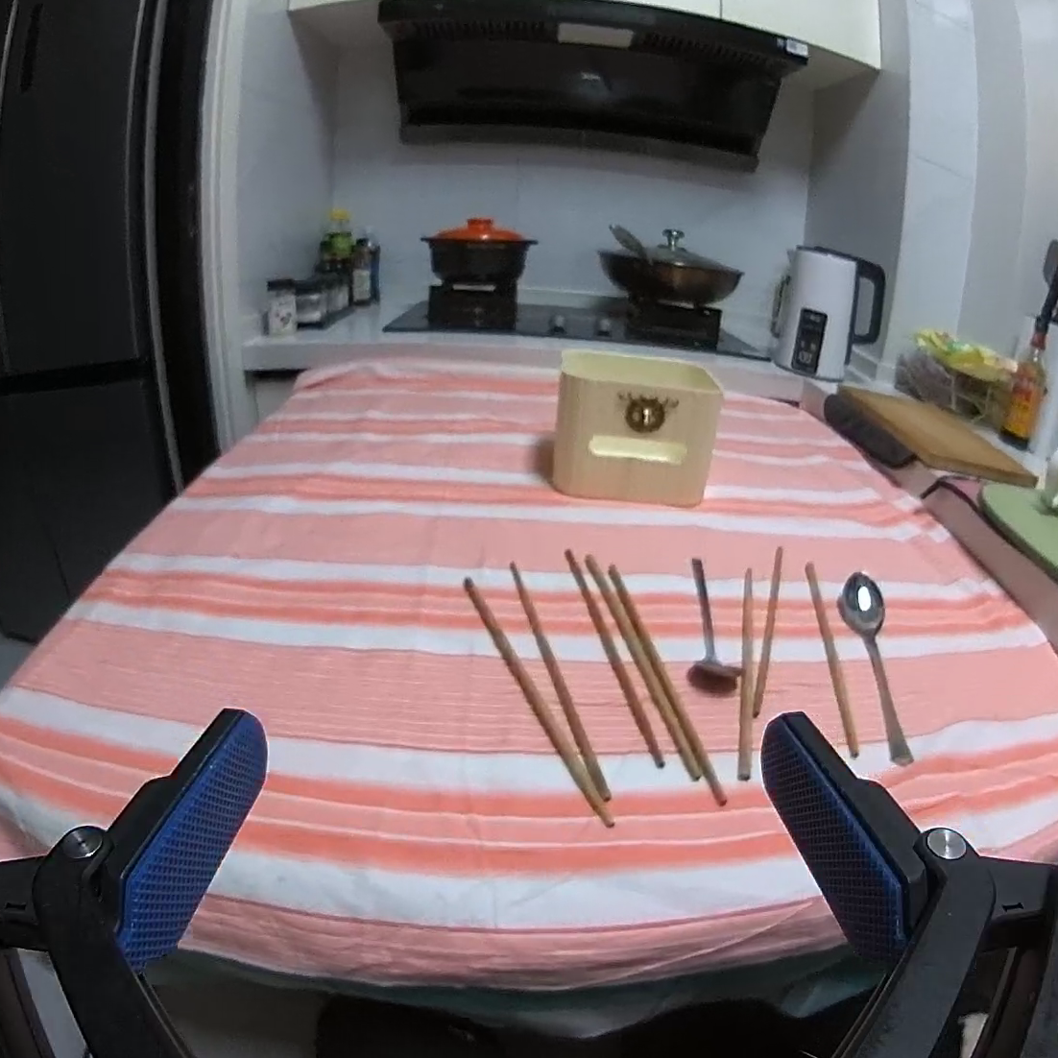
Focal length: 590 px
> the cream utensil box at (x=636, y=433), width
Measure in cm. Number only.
16.0
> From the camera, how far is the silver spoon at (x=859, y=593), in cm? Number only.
43.5
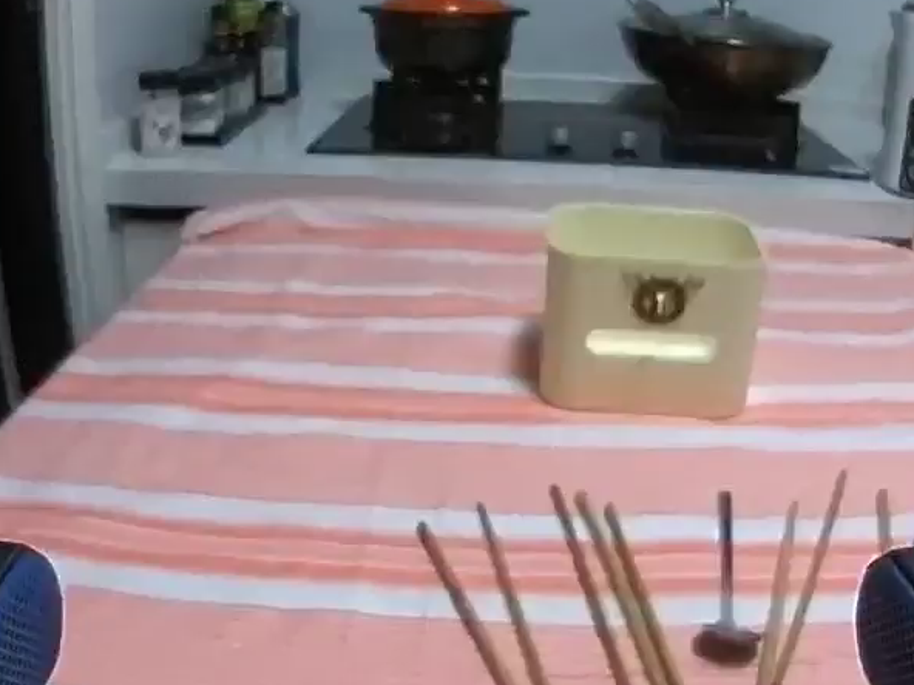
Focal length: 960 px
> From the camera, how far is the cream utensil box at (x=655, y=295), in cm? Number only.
67.9
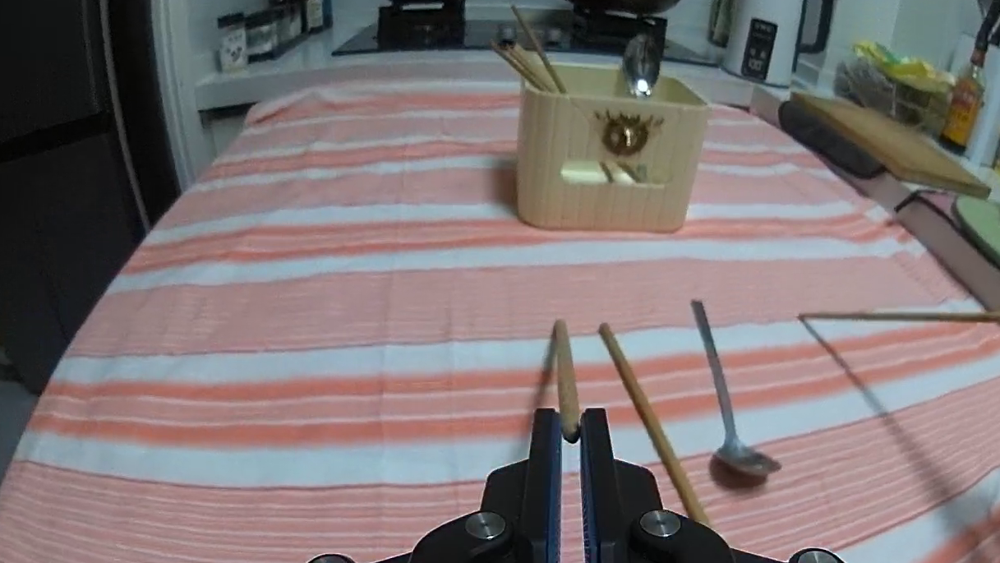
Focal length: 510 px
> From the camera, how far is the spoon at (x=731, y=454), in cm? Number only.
26.7
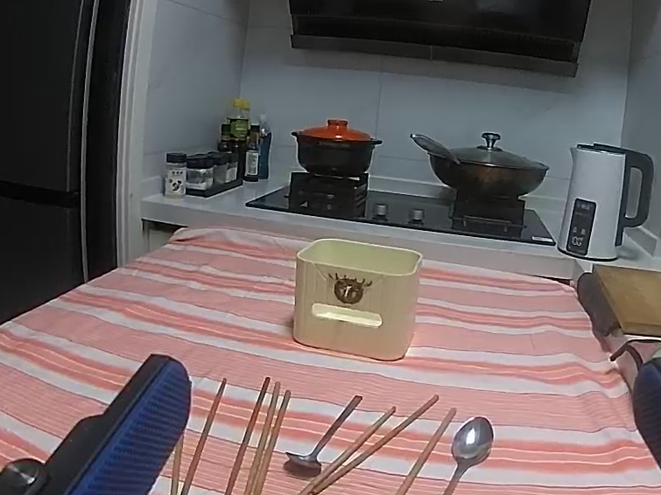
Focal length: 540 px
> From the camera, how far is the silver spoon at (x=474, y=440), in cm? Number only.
51.4
